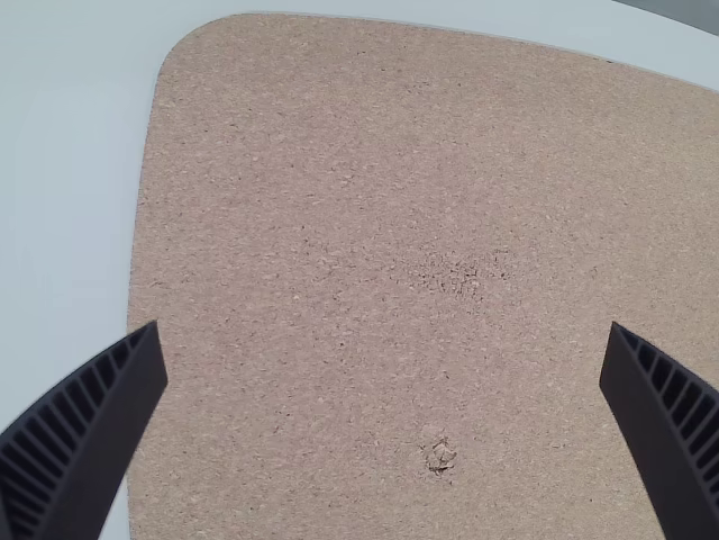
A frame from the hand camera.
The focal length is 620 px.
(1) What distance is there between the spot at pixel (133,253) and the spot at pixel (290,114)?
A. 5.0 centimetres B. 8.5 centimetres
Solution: B.
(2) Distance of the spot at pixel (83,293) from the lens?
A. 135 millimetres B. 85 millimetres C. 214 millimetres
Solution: C.
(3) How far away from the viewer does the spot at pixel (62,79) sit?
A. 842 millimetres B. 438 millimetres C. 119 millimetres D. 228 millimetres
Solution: D.
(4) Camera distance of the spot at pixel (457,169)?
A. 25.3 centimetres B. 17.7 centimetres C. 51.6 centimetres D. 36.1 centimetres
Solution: A.
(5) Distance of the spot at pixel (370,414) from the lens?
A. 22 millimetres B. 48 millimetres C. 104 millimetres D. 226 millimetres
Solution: D.
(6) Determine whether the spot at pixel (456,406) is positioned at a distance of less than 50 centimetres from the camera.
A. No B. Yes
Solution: B.
